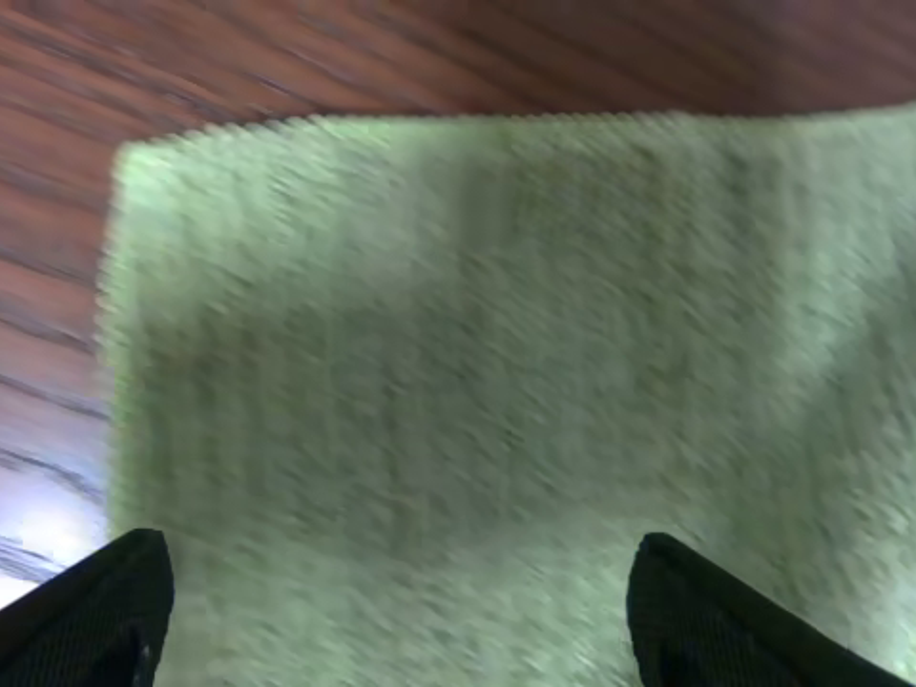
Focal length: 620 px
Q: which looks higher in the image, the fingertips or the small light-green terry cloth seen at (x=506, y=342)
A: the small light-green terry cloth seen at (x=506, y=342)
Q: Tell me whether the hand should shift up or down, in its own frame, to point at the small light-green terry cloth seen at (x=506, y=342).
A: up
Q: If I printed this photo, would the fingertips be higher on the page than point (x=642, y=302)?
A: no
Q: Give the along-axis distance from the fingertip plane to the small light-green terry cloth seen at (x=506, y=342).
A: about 31 millimetres
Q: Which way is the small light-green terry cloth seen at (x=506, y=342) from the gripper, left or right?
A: right
